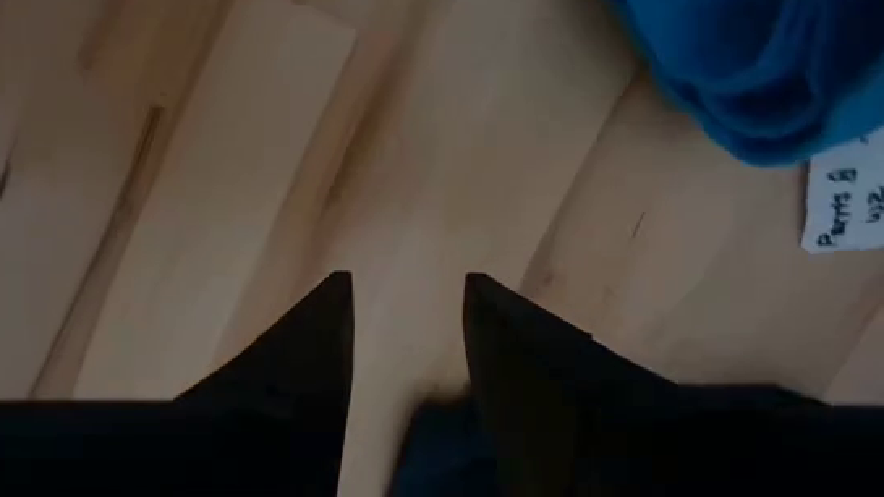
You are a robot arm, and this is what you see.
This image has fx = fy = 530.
[request] To get the white tag at (847, 167) more centred, should the arm rotate the camera a bit left?
[reply] no
[request] In standard image coordinates, is the x value of the white tag at (847, 167) greater than half the image width?
[reply] yes
